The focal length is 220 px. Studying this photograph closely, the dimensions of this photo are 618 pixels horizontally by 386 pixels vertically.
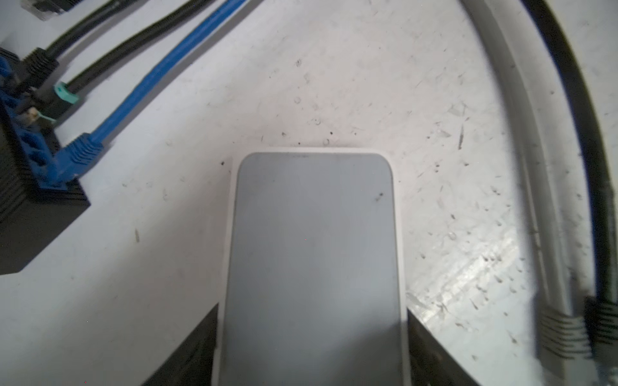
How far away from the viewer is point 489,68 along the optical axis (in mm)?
109

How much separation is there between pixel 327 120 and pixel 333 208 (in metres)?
0.05

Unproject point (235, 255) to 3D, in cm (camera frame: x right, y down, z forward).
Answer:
(-2.9, 2.5, 8.8)

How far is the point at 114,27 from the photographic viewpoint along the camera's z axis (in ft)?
0.50

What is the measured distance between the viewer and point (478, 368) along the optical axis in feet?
0.32

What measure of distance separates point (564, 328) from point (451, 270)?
0.04 m

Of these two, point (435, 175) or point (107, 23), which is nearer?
point (435, 175)

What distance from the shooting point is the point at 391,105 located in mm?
115

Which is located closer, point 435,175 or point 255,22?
point 435,175

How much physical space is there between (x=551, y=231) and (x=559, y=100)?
0.190ft

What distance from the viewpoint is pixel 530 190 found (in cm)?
10.0

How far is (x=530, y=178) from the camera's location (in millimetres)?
100

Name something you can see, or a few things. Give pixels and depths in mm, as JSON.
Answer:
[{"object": "grey slab", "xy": [314, 217], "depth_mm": 90}]

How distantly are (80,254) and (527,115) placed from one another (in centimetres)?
26.1

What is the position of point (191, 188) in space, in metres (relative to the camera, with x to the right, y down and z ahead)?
(-0.069, 0.000, 0.129)

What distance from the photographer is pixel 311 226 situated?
90 mm

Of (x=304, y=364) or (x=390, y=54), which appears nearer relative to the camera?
(x=304, y=364)

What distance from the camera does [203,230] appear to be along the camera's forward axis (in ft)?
0.41
